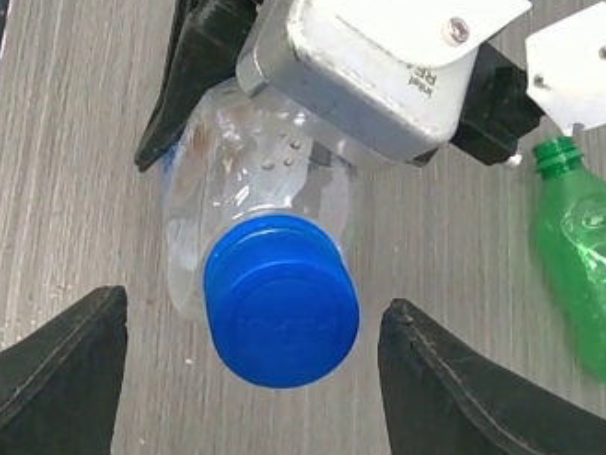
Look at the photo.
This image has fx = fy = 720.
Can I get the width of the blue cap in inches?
1.2 in
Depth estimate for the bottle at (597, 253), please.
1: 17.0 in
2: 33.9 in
1
